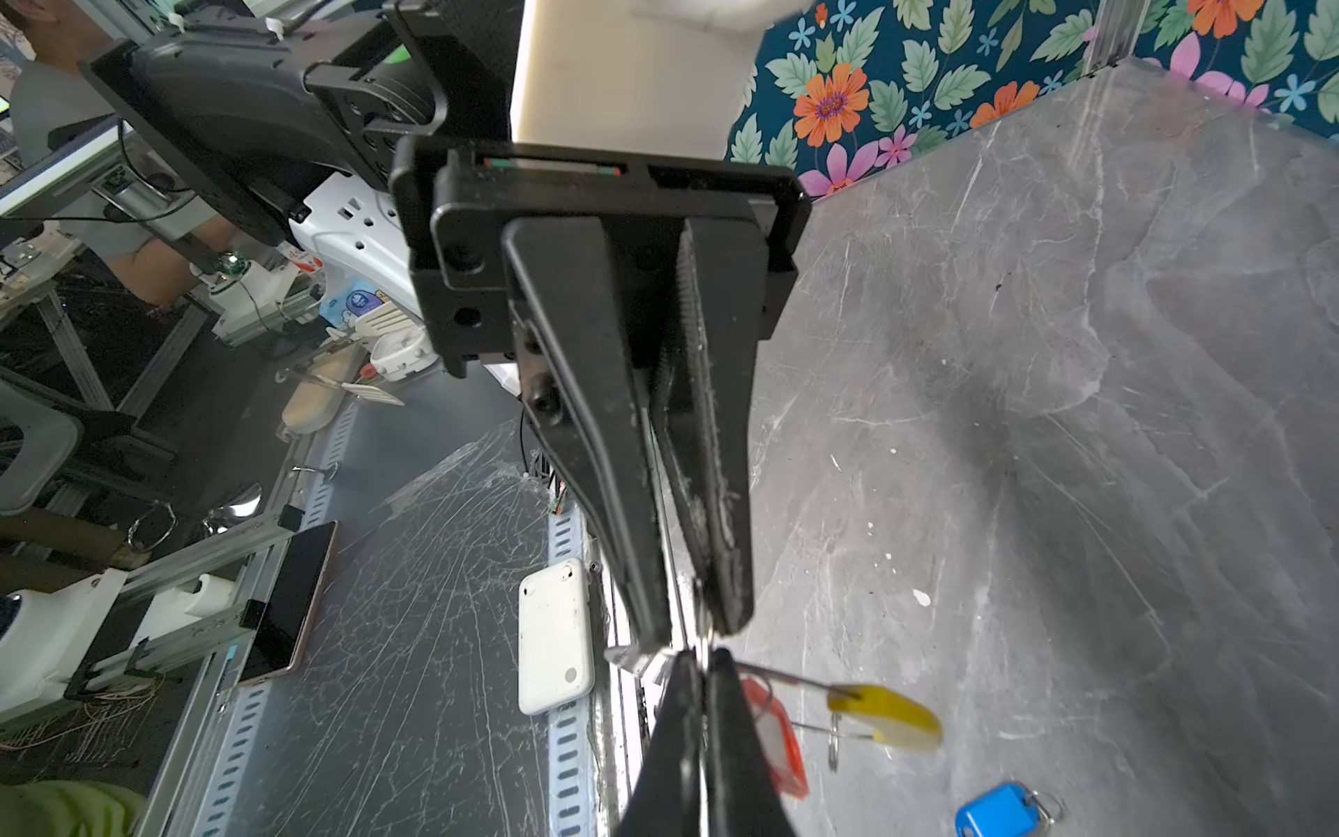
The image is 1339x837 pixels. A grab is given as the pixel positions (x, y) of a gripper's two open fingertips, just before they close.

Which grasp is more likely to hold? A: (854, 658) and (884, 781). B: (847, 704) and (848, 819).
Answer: A

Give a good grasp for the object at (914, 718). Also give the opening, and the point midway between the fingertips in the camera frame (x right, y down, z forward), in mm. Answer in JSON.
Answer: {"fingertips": [[863, 668], [868, 766]], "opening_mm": 54, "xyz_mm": [112, 200, 322]}

